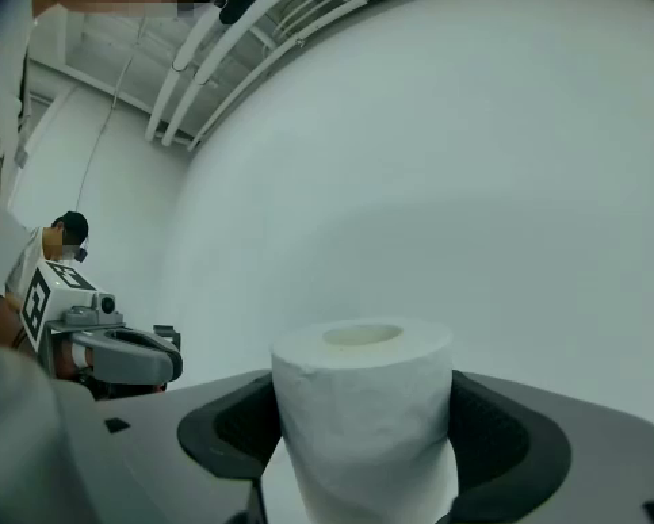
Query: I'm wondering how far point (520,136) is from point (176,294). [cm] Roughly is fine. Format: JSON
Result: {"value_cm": 133}
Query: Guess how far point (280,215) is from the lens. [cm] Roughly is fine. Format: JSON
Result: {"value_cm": 48}
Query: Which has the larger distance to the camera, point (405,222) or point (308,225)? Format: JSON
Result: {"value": "point (308,225)"}
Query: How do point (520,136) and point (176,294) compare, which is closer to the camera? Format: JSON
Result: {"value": "point (520,136)"}
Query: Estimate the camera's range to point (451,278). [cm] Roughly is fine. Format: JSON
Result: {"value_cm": 22}
